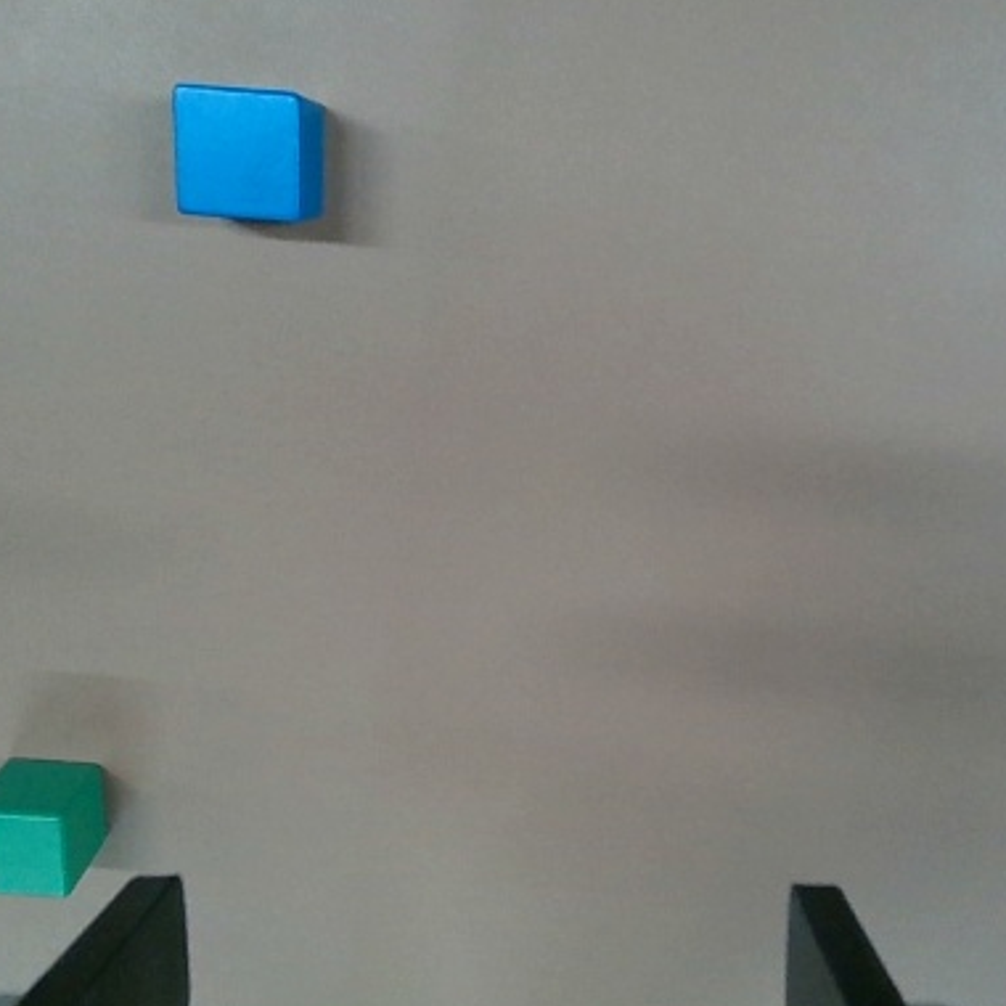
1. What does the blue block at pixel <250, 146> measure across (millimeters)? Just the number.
59
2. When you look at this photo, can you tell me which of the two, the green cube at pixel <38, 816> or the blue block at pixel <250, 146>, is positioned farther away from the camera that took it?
green cube
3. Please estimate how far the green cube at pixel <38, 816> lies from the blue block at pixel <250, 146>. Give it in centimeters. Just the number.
33.8
